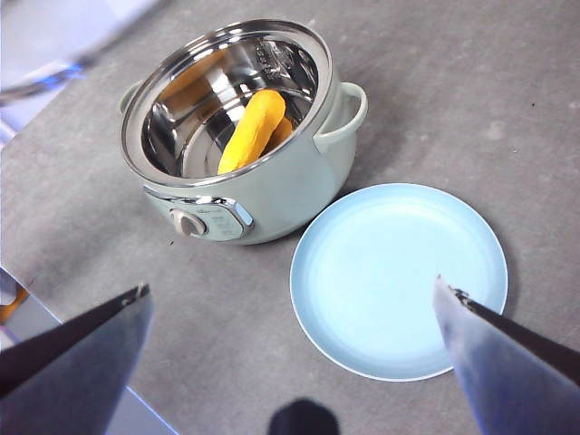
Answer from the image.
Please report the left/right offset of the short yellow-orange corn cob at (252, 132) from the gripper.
Left: 5.0 cm.
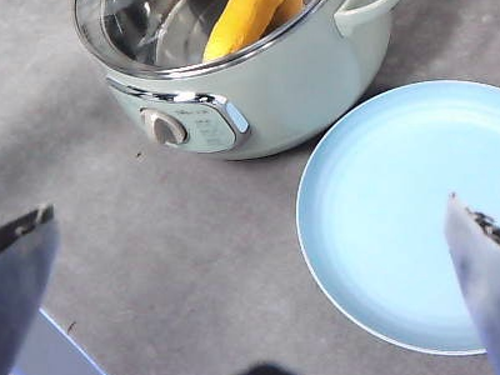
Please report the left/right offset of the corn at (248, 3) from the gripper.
Left: 0.7 cm.
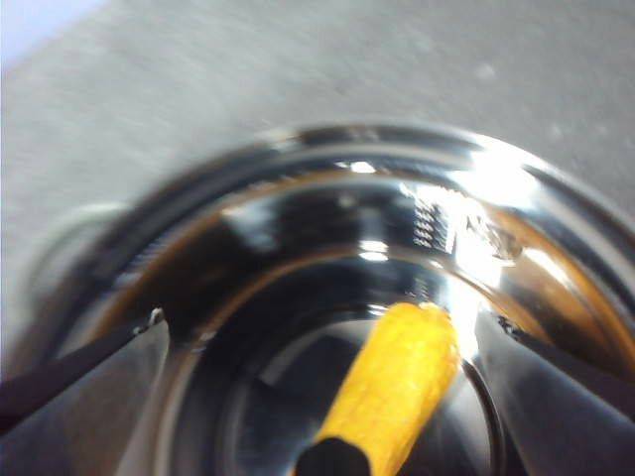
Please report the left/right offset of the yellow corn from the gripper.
Right: 2.9 cm.
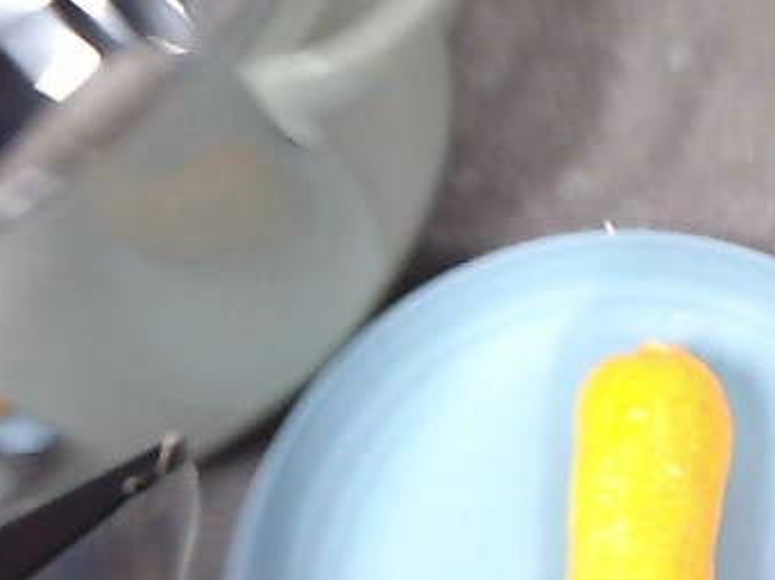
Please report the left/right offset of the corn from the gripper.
Right: 2.8 cm.
